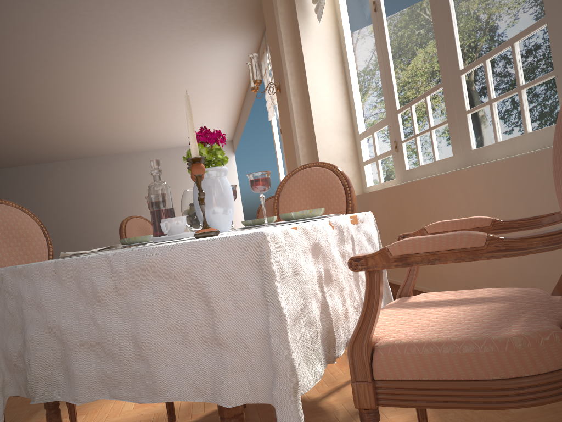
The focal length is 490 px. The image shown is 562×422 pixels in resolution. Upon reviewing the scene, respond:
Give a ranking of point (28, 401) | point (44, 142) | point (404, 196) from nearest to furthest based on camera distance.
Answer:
point (28, 401)
point (404, 196)
point (44, 142)

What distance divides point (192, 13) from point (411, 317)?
7.32 m

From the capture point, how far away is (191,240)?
3.40 ft

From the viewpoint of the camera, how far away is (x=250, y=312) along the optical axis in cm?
87

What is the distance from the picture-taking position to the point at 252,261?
860 mm

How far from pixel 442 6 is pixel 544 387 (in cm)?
227

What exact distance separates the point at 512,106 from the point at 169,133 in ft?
47.9

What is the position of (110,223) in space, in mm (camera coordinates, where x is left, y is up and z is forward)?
(6302, -257, 17940)

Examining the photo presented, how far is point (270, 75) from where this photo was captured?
8.00 metres

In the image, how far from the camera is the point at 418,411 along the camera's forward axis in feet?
4.53

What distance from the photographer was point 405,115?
3.23m

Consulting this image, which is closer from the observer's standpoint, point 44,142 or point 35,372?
point 35,372

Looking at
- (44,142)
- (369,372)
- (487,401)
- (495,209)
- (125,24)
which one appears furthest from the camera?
(44,142)

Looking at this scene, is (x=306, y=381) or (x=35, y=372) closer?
(x=306, y=381)

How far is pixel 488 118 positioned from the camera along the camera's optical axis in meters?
2.34

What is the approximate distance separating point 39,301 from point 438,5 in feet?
8.02

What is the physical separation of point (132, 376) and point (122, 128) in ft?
46.4

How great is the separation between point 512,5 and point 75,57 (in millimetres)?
8037

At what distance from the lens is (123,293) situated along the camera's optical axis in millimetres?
988

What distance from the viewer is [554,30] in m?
1.84

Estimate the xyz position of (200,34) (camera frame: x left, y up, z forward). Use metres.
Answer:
(1.37, 3.09, 8.26)

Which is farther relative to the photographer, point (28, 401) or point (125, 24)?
point (125, 24)

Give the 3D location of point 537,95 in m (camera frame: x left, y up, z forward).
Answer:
(-1.05, 0.49, 1.99)
